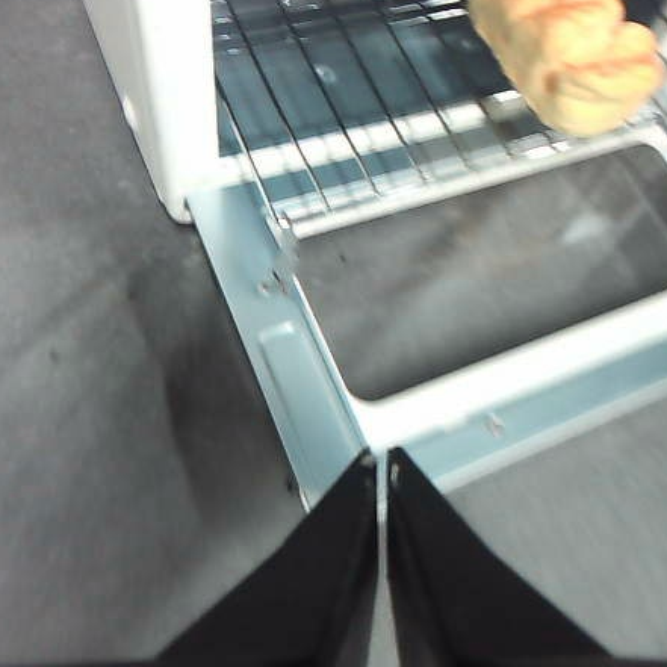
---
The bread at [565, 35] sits 305 mm from the camera.
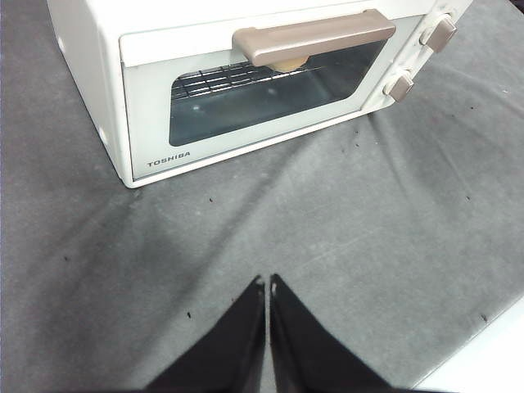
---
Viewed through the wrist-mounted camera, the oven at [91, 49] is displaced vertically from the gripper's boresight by 76 mm up.
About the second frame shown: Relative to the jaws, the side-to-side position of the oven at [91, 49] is 119 mm to the left.
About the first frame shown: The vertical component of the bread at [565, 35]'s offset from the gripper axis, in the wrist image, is 76 mm up.
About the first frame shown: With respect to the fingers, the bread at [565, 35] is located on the right.
